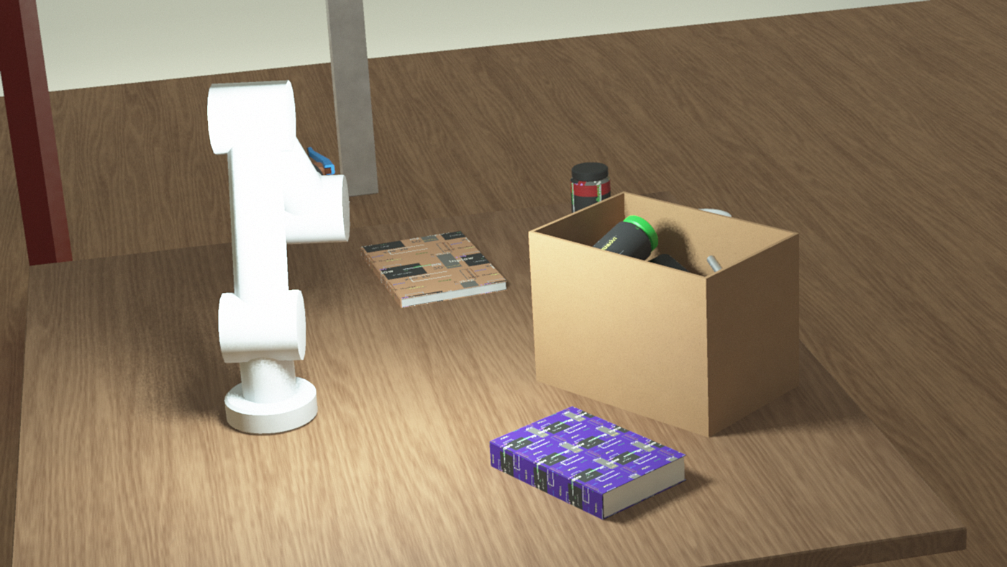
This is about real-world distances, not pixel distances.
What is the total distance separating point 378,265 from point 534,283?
52.5 centimetres

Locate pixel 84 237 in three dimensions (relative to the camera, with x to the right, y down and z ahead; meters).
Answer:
(-1.183, -0.131, 5.677)

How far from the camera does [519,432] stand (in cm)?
255.7

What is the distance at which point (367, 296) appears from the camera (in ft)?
10.221

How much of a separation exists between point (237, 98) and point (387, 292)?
1.930ft

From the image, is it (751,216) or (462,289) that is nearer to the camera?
(462,289)

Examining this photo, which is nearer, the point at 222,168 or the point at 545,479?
the point at 545,479

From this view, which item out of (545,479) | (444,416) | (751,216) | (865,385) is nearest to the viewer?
(545,479)

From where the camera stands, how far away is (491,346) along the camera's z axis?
9.540ft

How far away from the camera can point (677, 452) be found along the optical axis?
97.57 inches

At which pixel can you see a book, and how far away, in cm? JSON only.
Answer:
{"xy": [432, 269], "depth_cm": 316.8}

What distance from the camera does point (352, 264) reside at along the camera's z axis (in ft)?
10.666

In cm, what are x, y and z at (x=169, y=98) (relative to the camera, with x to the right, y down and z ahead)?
(-115.9, -64.3, 697.3)

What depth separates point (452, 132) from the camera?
6.423 meters

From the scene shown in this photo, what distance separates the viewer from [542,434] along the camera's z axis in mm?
2546

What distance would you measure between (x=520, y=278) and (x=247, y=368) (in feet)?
2.024

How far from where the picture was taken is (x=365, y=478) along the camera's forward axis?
253.8 centimetres

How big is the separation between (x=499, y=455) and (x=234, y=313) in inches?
15.94
